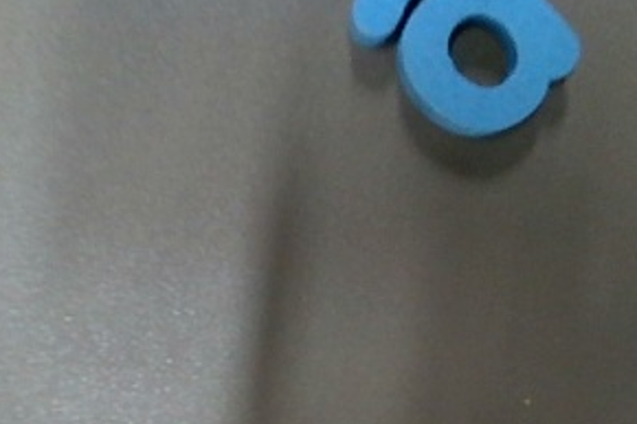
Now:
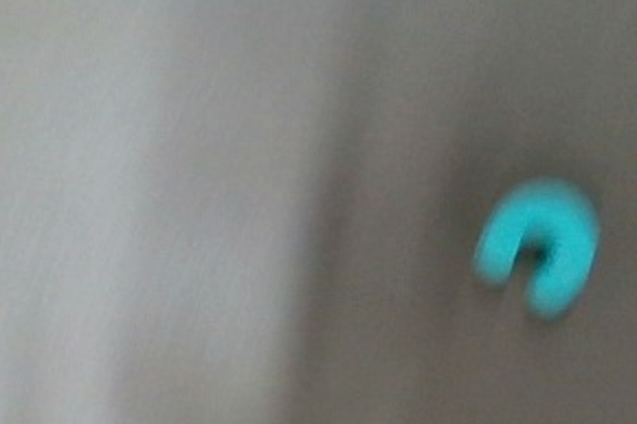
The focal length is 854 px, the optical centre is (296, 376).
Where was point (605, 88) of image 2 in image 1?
[505, 362]
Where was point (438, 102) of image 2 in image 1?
[287, 387]
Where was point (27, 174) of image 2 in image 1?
out of view
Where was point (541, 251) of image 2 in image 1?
out of view
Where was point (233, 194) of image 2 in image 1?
out of view
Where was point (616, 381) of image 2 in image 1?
out of view
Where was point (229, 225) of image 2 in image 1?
out of view
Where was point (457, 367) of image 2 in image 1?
out of view
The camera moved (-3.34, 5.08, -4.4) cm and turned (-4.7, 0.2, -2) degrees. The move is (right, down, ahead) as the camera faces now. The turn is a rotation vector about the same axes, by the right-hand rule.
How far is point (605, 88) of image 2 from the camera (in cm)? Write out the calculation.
In image 1: (505, 362)
Lens distortion: small
With the camera's turn undone = (505, 362) rotated by (4.7, -0.2, 2) degrees = (504, 299)
Parallax in y = 299 - 88 = 211 px
Pixels from centre = 299 - 376 = -77 px
Depth = (focal length × move down - pixels from centre × move ahead) / parallax = (854 × 5.08 - (-77) × (-4.4)) / 211 = (4338.32 - 338.8) / 211 = 3999.52 / 211 = 19.0 cm
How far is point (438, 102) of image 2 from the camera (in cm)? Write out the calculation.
In image 1: (287, 387)
Lens distortion: small
With the camera's turn undone = (287, 387) rotated by (4.7, -0.2, 2) degrees = (285, 316)
Parallax in y = 316 - 102 = 214 px
Pixels from centre = 316 - 376 = -60 px
Depth = (focal length × move down - pixels from centre × move ahead) / parallax = (854 × 5.08 - (-60) × (-4.4)) / 214 = (4338.32 - 264) / 214 = 4074.32 / 214 = 19.0 cm
